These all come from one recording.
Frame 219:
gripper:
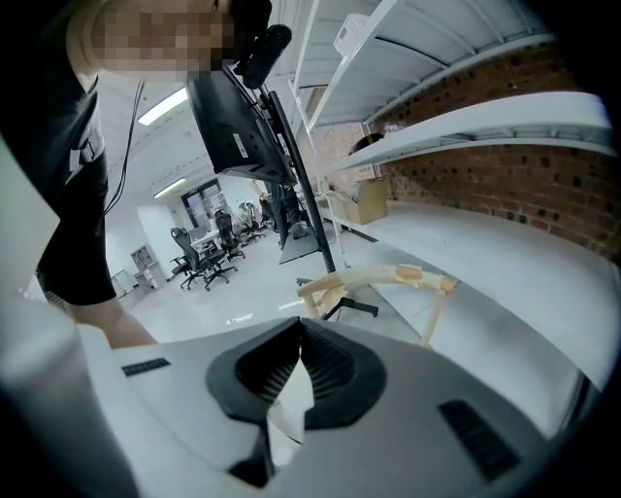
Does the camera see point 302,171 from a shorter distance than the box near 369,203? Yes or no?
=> Yes.
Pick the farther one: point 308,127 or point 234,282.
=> My answer is point 234,282.
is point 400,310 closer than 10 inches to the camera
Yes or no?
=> No.
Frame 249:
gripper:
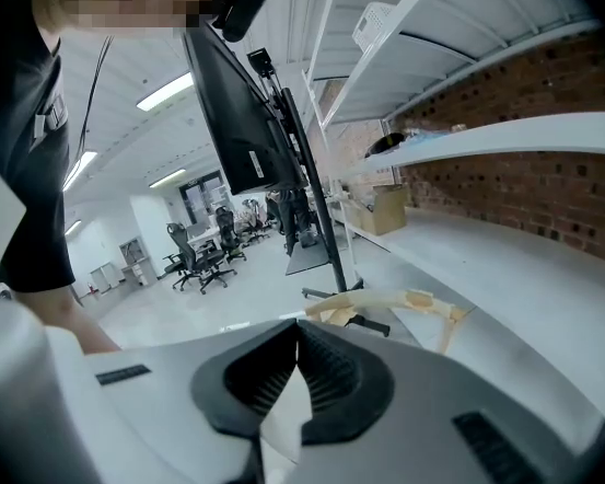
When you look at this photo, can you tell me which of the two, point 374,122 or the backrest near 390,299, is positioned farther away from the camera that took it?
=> Point 374,122.
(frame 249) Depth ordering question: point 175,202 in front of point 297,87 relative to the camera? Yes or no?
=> No.
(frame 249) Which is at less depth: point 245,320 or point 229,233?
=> Should be point 245,320.
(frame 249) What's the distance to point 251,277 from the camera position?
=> Looks like 91.6 inches.
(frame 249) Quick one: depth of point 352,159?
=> The depth is 86.1 inches.
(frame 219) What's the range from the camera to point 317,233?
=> I'd say 32.2 inches.
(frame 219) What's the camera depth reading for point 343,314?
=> The camera is 39.9 inches from point 343,314.
